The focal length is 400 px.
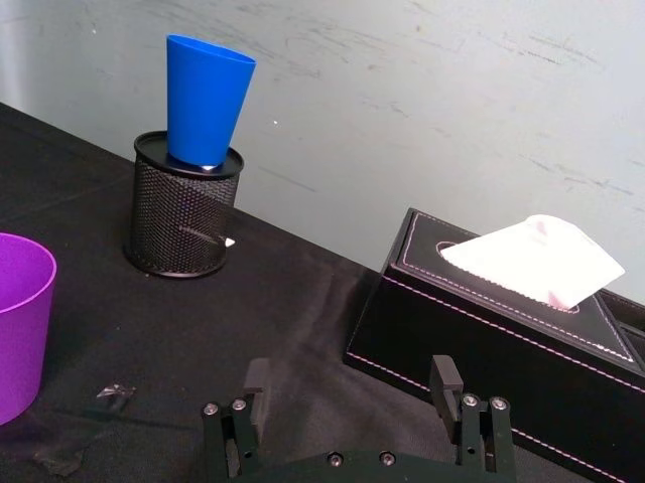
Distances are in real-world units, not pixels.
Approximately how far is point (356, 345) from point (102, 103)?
795 millimetres

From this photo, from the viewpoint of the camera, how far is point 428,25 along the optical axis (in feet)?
1.846

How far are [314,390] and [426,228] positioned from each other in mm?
163

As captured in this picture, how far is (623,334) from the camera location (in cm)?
28.2

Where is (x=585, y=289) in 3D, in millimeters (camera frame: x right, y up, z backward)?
(190, -34, -284)

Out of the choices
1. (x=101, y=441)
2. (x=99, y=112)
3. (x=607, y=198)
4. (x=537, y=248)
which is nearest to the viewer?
(x=101, y=441)

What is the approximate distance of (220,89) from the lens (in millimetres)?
270

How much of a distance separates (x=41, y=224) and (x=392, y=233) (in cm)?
51.7

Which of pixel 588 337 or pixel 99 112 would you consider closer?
pixel 588 337

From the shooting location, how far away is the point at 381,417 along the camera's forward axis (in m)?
0.273

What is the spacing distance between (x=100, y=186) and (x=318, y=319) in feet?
0.903

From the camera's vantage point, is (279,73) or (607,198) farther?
(279,73)

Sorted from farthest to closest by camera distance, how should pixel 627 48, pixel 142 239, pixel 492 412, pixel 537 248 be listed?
pixel 627 48 > pixel 142 239 > pixel 537 248 > pixel 492 412

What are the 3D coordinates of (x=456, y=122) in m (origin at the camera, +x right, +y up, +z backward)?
(0.203, 0.181, -0.598)

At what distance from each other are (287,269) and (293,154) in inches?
14.43

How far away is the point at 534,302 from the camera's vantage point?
0.929 feet

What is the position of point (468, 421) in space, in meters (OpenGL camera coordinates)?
(0.049, -0.060, -0.132)

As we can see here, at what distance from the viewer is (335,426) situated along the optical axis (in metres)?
0.255

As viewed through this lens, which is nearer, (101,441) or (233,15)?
(101,441)

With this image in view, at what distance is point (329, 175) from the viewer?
0.702 meters

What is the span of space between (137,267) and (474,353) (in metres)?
0.268

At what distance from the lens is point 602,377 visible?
247 millimetres

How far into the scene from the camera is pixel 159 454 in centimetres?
20.5
